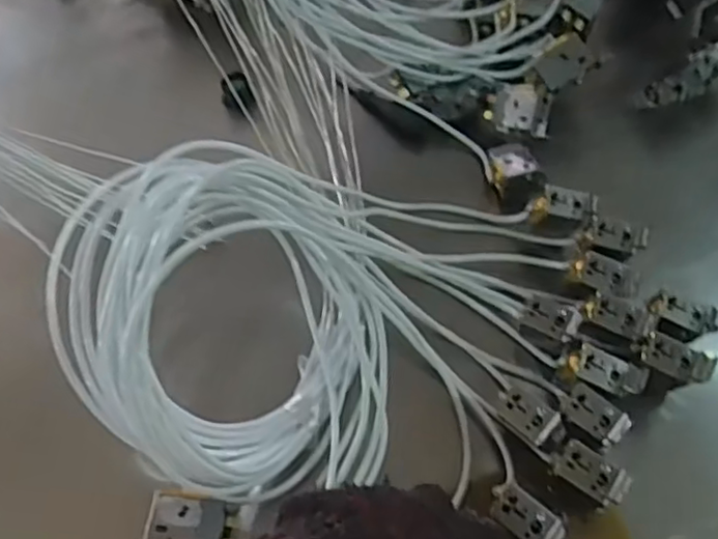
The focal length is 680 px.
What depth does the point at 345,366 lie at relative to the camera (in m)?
0.46

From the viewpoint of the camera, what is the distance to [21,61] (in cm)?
73.4

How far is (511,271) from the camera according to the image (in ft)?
1.90

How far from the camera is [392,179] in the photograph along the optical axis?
651mm

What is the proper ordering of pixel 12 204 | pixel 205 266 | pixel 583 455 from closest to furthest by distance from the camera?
1. pixel 583 455
2. pixel 205 266
3. pixel 12 204

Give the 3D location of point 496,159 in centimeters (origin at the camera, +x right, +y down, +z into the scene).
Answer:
(11.4, -9.1, 55.9)

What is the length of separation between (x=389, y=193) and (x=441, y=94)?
108 millimetres

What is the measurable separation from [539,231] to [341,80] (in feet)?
0.70

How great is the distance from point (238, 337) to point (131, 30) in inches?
16.21

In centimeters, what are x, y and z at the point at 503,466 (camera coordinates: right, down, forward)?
(9.1, 12.4, 42.7)

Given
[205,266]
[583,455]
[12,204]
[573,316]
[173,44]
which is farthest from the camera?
[173,44]

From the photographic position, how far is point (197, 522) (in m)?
0.40

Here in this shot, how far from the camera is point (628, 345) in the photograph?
0.43m

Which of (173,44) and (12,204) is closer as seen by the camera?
(12,204)

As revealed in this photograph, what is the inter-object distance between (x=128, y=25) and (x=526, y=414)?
63.6 centimetres

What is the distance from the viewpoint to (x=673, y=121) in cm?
60.2

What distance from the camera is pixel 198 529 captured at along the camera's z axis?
0.39m

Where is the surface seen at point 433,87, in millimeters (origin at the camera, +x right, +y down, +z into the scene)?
(68, -167, 621)

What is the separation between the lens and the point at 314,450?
1.445ft

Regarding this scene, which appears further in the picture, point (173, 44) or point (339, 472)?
point (173, 44)

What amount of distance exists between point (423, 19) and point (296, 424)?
15.52 inches

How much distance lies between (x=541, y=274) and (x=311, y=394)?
227 mm

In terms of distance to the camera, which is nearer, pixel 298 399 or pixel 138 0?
pixel 298 399
